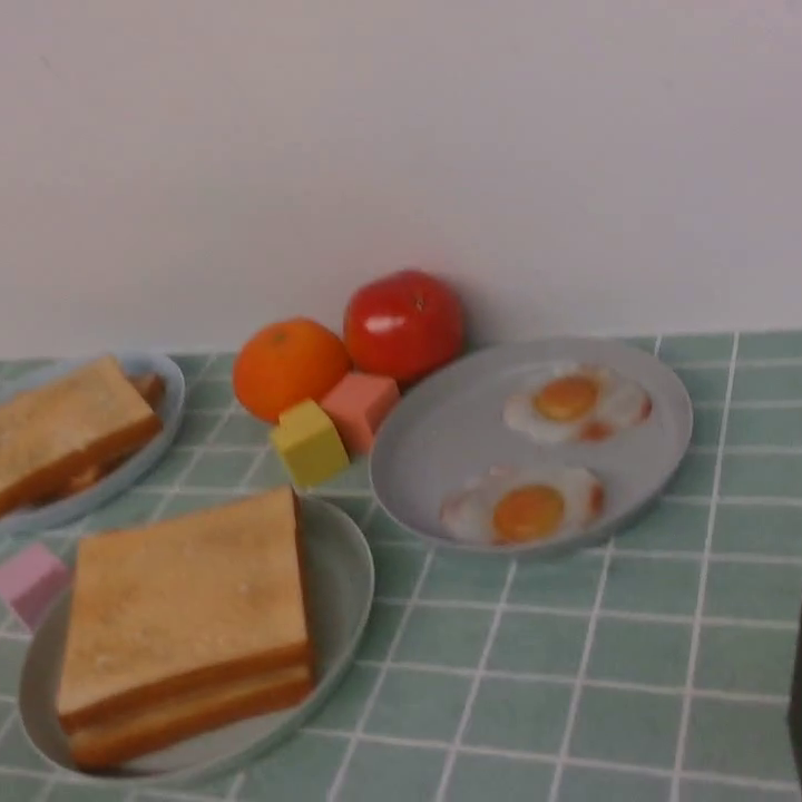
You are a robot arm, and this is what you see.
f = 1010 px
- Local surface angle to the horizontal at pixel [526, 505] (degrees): 2
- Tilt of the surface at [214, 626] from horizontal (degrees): 2
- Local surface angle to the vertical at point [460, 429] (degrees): 86
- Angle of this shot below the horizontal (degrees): 34
